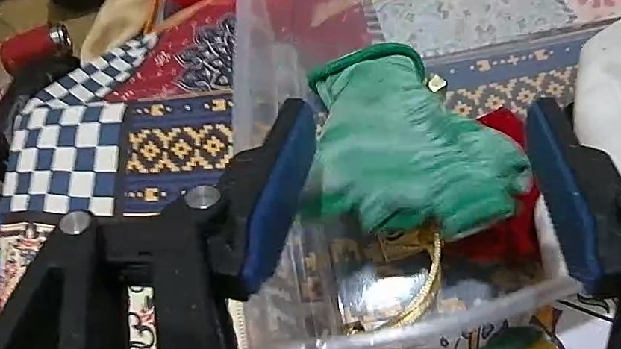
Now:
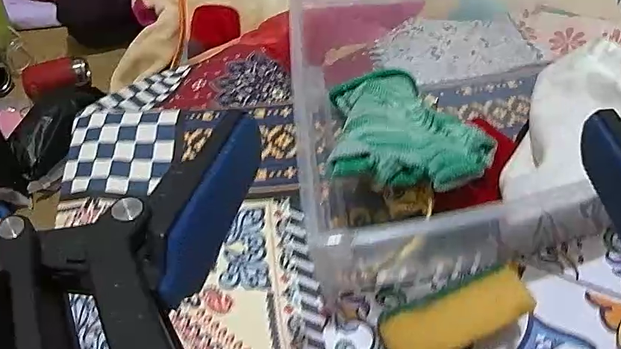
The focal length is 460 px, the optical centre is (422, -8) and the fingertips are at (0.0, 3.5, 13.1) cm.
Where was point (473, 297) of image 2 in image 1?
out of view
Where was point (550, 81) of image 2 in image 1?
[601, 64]
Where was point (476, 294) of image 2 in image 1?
out of view
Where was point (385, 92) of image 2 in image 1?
[378, 79]
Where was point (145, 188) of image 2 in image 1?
[86, 208]
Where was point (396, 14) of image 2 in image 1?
out of view
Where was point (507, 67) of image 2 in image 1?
[532, 29]
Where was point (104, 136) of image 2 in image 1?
[44, 139]
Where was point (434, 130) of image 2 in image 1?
[445, 142]
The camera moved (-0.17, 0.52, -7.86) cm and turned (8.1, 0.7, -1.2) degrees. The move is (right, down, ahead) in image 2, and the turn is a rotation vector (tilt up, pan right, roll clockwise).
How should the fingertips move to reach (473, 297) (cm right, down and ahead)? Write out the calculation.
Match in image 1: out of view, so can't triangulate
Depth ~ 16.3 cm
Right of the camera ~ 2.2 cm
Down from the camera ~ 12.9 cm
From the fingertips = (right, down, depth) - fingertips = (2.2, 12.9, 16.3) - (0.0, 3.5, 13.1) = (2.2, 9.4, 3.2) cm
Between the fingers? no
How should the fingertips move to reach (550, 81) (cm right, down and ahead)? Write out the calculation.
Match in image 1: (601, 64)
Lens distortion: small
Corrected for the turn = (601, 64) rotated by (-8.1, -0.7, 1.2) degrees = (598, 136)
Shift in y = 136 - 81 = 55 px
Pixels from centre = 136 - (-8) = 144 px
Depth = (focal length * move down - pixels from centre * move ahead) / shift = (460 * 0.52 - 144 * (-7.86)) / 55 = (239.2 - (-1131.84)) / 55 = 1371.04 / 55 = 24.9 cm
Right of the camera ~ 7.2 cm
Down from the camera ~ 5.0 cm
From the fingertips = (right, down, depth) - fingertips = (7.2, 5.0, 24.9) - (0.0, 3.5, 13.1) = (7.2, 1.5, 11.8) cm
Between the fingers? no
